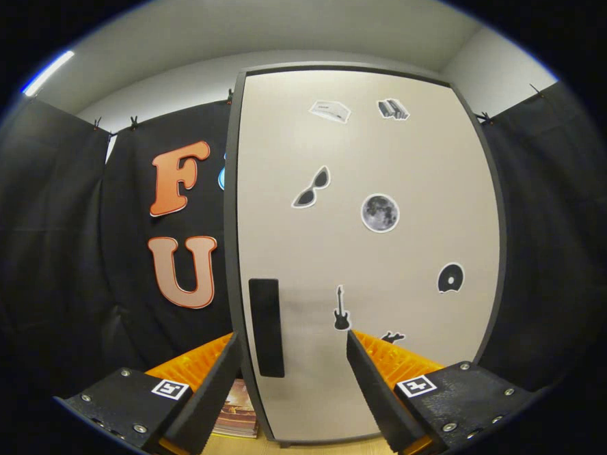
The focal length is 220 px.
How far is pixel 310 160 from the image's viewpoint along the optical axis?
0.851 ft

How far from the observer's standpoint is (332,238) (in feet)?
0.834

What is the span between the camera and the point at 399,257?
25.0 cm

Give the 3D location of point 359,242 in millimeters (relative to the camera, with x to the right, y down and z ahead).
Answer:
(66, 19, 253)

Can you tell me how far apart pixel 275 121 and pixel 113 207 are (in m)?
0.959

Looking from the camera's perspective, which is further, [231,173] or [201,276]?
[201,276]

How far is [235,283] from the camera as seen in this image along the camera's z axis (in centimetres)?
25.8

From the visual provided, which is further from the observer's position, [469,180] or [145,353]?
[145,353]

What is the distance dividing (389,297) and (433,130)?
0.919 ft

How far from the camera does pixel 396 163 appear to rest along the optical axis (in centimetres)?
25.6

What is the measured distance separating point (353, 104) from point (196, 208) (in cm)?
68.5

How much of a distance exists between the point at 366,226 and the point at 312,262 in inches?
3.15

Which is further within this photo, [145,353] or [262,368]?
[145,353]

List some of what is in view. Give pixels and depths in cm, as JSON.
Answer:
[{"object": "closed cabinet door", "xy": [372, 257], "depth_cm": 25.1}]

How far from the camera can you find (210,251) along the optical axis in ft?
2.376

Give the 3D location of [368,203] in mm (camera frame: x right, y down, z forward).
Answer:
(79, -33, 255)

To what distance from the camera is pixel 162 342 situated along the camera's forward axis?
755 millimetres

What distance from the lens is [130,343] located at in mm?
638
